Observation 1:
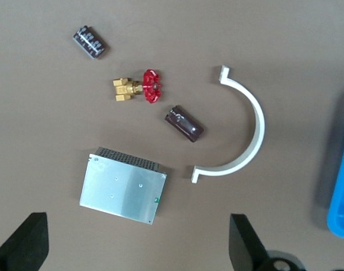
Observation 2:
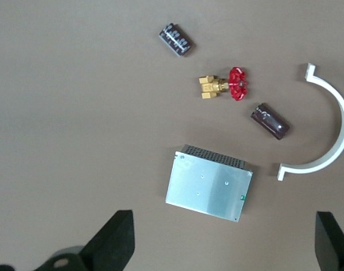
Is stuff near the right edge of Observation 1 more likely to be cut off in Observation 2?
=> Yes.
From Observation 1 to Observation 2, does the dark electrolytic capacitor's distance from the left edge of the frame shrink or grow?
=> Grow.
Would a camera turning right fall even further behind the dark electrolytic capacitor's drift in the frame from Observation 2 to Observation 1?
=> Yes.
